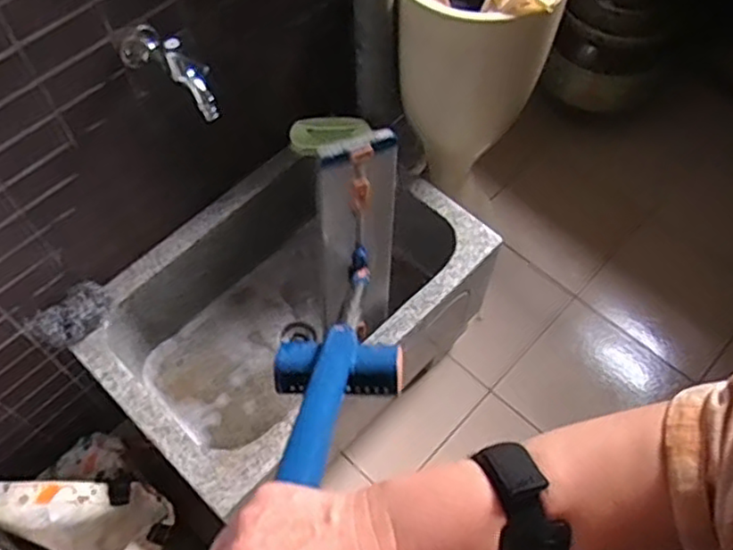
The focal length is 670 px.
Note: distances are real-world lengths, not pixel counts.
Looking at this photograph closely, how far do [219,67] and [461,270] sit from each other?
18.86 inches

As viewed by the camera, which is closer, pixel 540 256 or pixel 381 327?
pixel 381 327

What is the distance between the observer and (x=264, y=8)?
38.90 inches

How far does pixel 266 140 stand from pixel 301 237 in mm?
226

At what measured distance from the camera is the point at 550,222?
1600 millimetres

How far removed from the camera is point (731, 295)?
5.124 ft

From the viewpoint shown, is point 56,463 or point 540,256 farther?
point 540,256

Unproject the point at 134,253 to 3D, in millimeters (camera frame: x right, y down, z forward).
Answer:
(-356, -34, 1030)

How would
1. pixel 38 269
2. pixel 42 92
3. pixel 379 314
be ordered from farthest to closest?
pixel 379 314 → pixel 38 269 → pixel 42 92

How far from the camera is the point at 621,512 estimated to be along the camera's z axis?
12.98 inches

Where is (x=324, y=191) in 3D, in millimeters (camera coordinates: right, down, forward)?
(-51, -101, 814)

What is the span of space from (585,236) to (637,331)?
0.259 meters

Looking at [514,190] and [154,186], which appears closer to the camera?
[154,186]

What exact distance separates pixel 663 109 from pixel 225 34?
1070mm

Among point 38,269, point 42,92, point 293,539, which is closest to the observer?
point 293,539

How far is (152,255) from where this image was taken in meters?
1.055

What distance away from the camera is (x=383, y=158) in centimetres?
81.9

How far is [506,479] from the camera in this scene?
33.5 centimetres

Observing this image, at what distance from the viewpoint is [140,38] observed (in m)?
0.808

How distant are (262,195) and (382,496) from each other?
34.63 inches

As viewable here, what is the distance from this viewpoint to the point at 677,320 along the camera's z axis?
1.525m

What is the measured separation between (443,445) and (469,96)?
0.666 m

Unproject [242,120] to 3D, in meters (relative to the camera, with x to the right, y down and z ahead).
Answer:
(-0.195, -0.244, 1.059)
